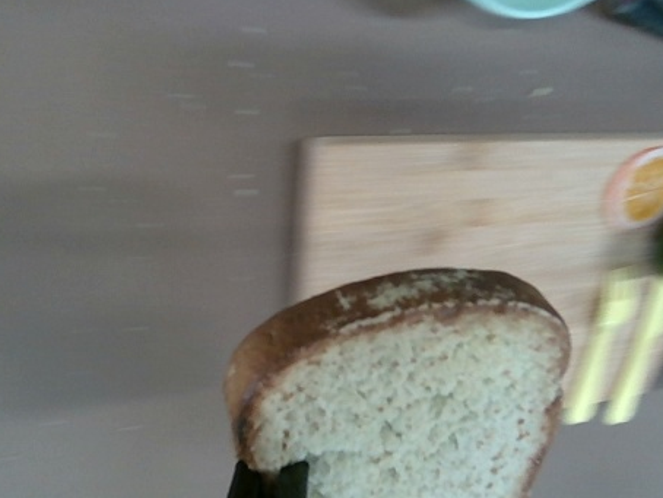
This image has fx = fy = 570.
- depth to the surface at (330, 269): 343 millimeters
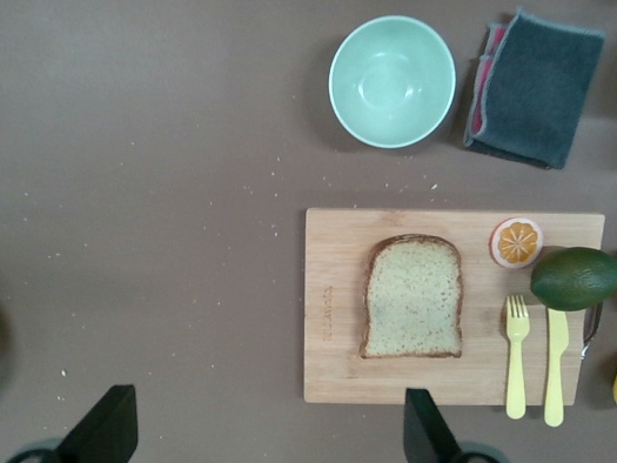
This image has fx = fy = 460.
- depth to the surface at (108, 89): 487 millimeters
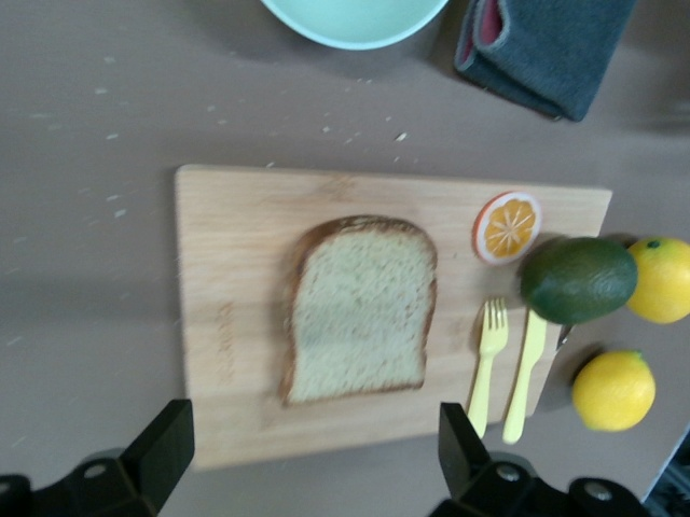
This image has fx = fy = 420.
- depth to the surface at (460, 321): 344 millimeters
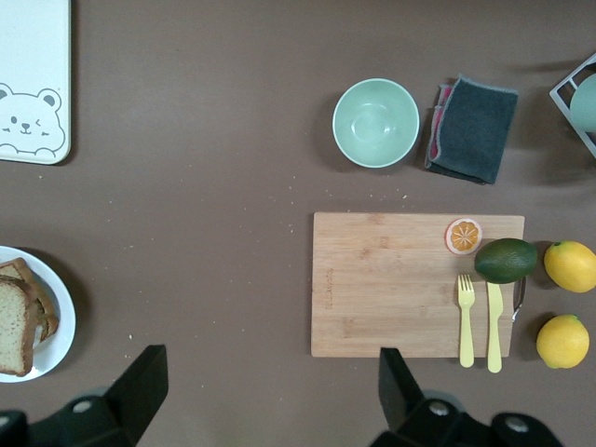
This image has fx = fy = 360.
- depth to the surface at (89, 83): 537 millimeters
